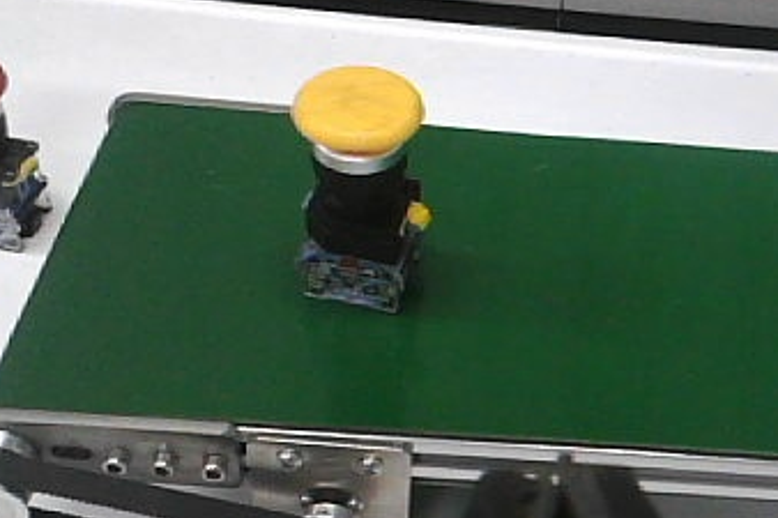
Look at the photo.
With the gripper opened to 7.7 centimetres, will the yellow cap located at x=355, y=109 fit between the fingers?
yes

